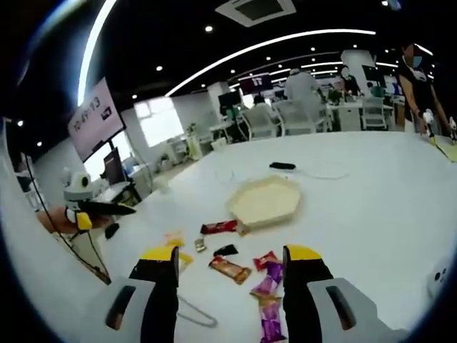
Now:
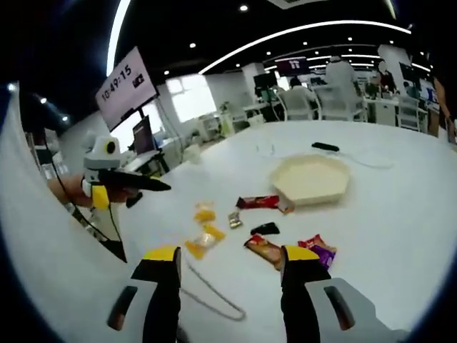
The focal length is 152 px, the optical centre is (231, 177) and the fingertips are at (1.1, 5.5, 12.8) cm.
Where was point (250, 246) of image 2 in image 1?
[214, 265]
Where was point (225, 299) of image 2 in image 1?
[197, 309]
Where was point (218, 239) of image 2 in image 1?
[187, 263]
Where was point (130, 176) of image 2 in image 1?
[104, 205]
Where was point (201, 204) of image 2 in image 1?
[171, 234]
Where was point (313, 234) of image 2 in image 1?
[267, 251]
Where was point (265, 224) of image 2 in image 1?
[225, 246]
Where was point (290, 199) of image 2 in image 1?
[244, 223]
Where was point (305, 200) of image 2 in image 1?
[257, 222]
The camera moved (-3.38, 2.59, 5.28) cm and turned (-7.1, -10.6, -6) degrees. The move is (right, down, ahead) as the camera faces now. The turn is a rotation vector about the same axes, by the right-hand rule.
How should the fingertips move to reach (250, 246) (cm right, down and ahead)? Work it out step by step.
Match in image 1: (214, 265)
Lens distortion: too large to triangulate
Estimated depth: about 23.7 cm
Right of the camera: about 3.4 cm
Down from the camera: about 11.7 cm
Offset = (right, down, depth) - fingertips = (3.4, 11.7, 23.7) - (1.1, 5.5, 12.8) = (2.3, 6.2, 10.9) cm
Between the fingers? no
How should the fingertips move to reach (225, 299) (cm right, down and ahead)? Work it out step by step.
Match in image 1: (197, 309)
Lens distortion: too large to triangulate
Estimated depth: about 16.9 cm
Right of the camera: about -0.8 cm
Down from the camera: about 17.8 cm
Offset = (right, down, depth) - fingertips = (-0.8, 17.8, 16.9) - (1.1, 5.5, 12.8) = (-1.9, 12.3, 4.1) cm
Between the fingers? no
